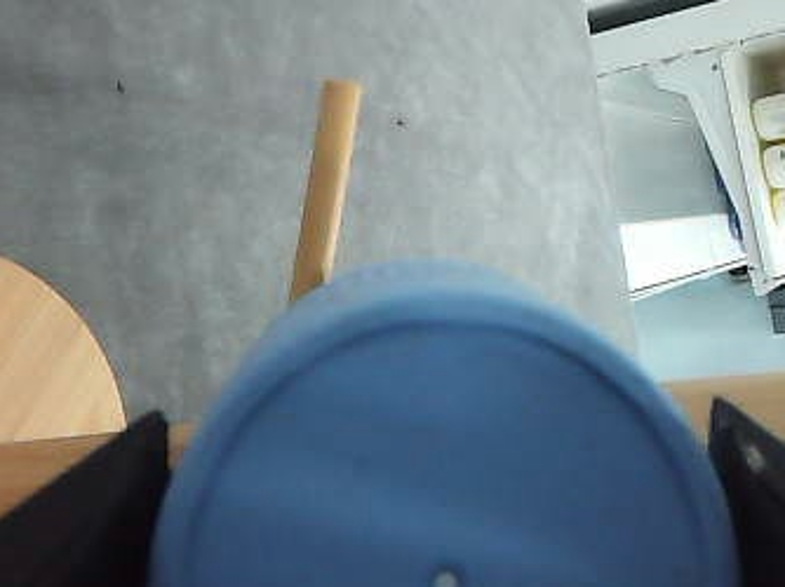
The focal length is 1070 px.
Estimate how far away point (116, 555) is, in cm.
10.2
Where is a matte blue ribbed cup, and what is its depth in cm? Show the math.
Position in the image: (443, 534)
Edge pixels: (165, 505), (722, 505)
Span in pixels = 722 - 165 = 557 px
True span ≈ 5.3 cm
Distance from the camera = focal length · true span / span in pixels = 1070 · 5.3 / 557 = 10.2 cm
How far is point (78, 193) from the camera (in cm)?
40.7
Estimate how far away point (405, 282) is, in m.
0.106
